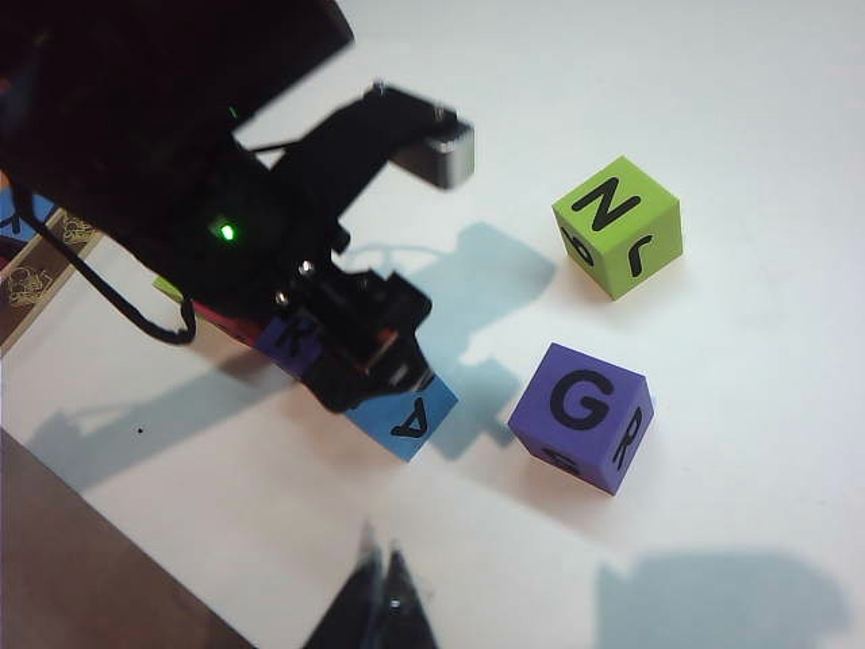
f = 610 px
if the hand moves 30 centimetres straight ahead, does it still fall short of the blue block at <404, 414>
No
